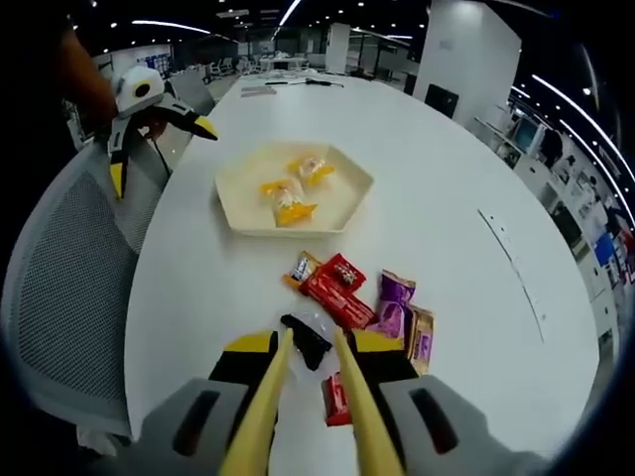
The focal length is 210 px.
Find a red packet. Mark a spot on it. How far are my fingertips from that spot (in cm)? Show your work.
Where the fingertips would meet: at (331, 325), depth ≈ 12.8 cm
Red packet: at (337, 293), depth ≈ 18.9 cm
Ahead = object depth - fingertip depth = 18.9 - 12.8 = 6.1 cm
Right of the fingertips ≈ 1.1 cm
Down from the fingertips ≈ -0.7 cm
Straight-line distance = sqrt(ahead^2 + right^2 + down^2) = sqrt(6.1^2 + 1.1^2 + (-0.7)^2) = 6.2 cm
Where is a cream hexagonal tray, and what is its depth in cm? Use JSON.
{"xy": [238, 208], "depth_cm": 25.9}
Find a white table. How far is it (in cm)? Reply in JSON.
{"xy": [437, 178], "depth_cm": 37.0}
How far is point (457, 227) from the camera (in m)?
0.283
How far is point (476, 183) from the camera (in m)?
0.394
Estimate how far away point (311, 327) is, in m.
0.170
